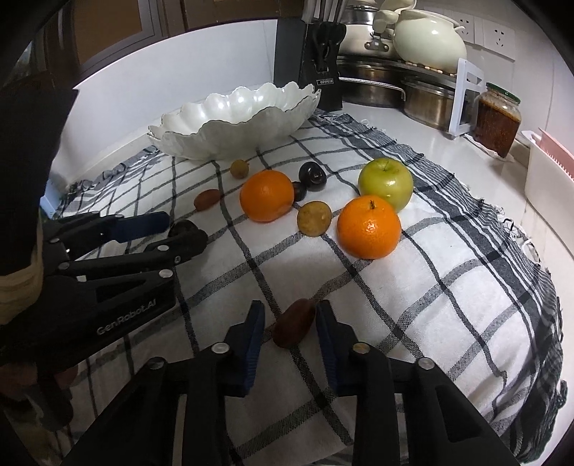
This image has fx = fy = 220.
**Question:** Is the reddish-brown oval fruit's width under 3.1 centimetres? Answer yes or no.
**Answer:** yes

